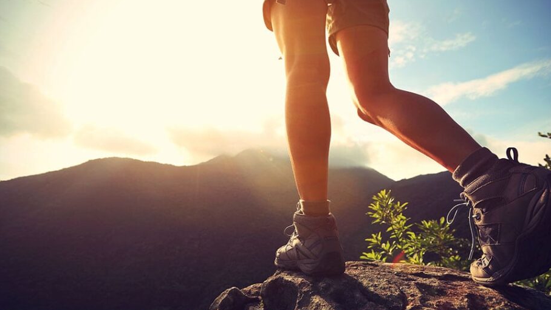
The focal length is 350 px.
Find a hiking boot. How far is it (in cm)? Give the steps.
Pixel: (516, 214)
Opposite edges: (506, 149), (530, 276)
Size in the image = √((530 - 506)² + (276 - 149)²) = 129 px
Physical size ≈ 22.5 cm
Distance from the camera = focal length × physical size / size in the image = 350 × 22.5 / 129 = 61.0 cm
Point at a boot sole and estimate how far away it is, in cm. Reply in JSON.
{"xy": [544, 230], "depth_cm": 58.9}
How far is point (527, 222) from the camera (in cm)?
59.7
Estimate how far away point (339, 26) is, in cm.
85.4
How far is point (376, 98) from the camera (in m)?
0.766
